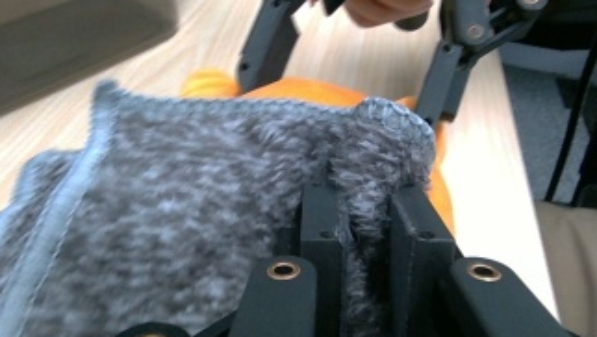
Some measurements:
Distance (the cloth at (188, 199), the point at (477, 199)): 0.168 meters
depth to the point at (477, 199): 0.212 meters
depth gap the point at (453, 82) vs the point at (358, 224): 0.047 meters
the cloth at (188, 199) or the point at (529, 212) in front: The cloth at (188, 199)
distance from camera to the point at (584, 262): 0.278 meters
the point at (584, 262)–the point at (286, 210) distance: 0.285 meters
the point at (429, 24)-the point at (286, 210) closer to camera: The point at (286, 210)
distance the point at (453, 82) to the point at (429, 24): 0.224 meters
